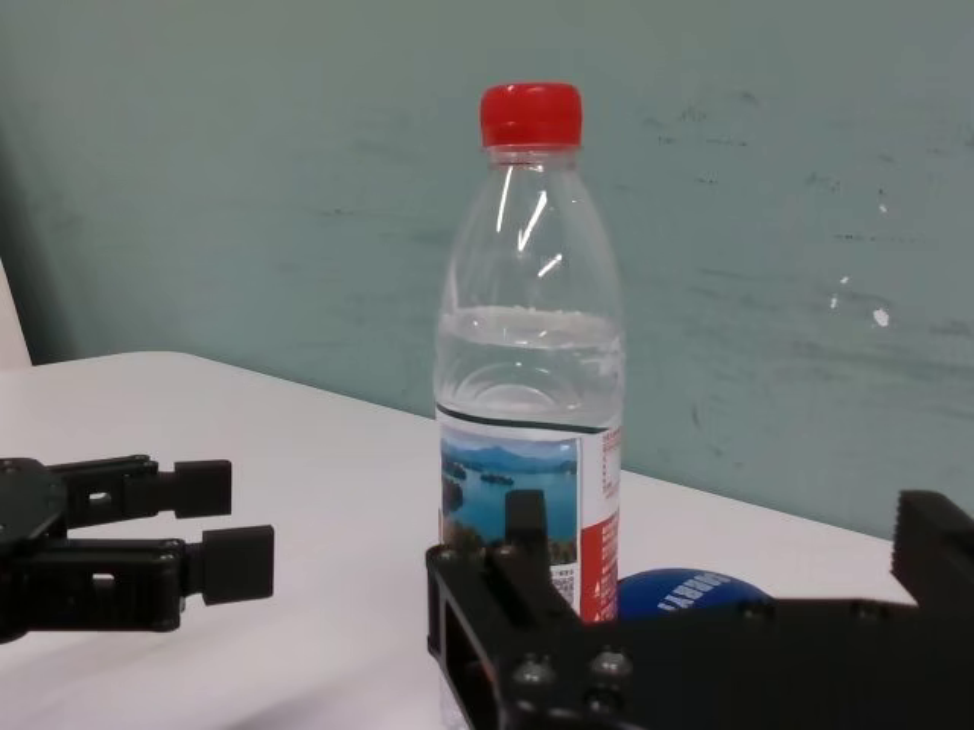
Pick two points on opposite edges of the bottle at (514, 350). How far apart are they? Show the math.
Actual size ~ 6.1 cm
Edge pixels: (435, 348), (624, 354)
Size in pixels = sqrt((624 - 435)**2 + (354 - 348)**2) = 189 px
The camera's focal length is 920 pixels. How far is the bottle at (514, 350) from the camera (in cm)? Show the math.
Depth = focal length * actual size / size in pixels = 920 * 6.1 / 189 = 29.7 cm
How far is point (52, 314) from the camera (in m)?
1.196
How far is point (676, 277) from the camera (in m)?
0.583
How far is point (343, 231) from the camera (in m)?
0.789
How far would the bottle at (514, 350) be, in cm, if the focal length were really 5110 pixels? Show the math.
Depth = focal length * actual size / size in pixels = 5110 * 6.1 / 189 = 164.9 cm
